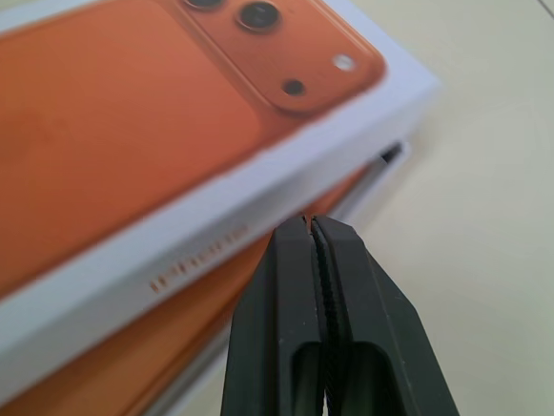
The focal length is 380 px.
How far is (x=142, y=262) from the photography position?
0.305ft

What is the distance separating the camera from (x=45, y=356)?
0.306 ft

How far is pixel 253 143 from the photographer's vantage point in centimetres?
10.9

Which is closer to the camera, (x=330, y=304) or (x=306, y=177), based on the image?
(x=330, y=304)

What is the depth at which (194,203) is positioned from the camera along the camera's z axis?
10.0cm

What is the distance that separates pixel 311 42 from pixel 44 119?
3.55 inches

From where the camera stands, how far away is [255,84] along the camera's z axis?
4.69 inches

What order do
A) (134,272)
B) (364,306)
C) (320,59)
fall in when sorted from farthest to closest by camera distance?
(320,59)
(134,272)
(364,306)

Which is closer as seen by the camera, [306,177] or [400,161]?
[306,177]

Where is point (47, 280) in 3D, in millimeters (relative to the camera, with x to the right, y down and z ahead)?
(-55, 17, 89)

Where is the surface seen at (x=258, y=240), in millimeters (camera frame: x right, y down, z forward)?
(-6, 10, 118)

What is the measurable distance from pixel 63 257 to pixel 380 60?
121 millimetres

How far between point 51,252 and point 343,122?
91mm

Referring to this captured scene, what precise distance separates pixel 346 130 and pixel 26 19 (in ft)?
0.370

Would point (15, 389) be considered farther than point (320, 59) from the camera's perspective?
No

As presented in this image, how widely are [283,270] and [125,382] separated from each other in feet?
0.209

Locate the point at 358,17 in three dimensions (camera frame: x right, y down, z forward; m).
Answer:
(0.031, -0.073, 0.143)

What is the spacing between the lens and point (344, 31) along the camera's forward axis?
0.139 metres

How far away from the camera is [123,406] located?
9.9 cm

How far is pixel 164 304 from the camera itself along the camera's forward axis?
10.9 centimetres

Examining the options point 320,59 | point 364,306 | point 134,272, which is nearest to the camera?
point 364,306

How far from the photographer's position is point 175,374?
0.107m

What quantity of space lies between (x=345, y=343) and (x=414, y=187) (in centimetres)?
11.7
